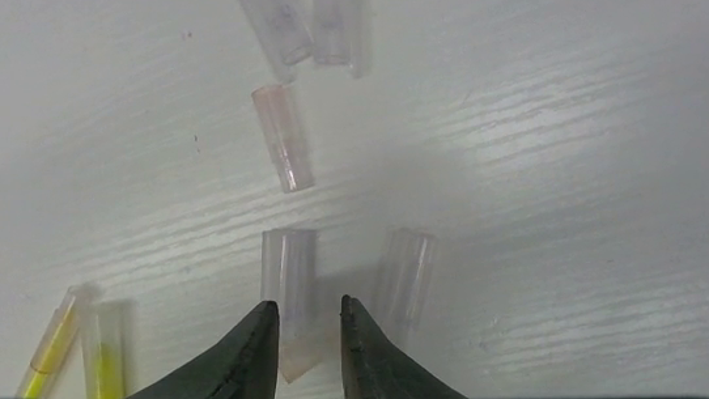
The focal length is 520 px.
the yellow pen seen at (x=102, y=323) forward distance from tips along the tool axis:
1.6 centimeters.
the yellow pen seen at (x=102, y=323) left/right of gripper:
Left.
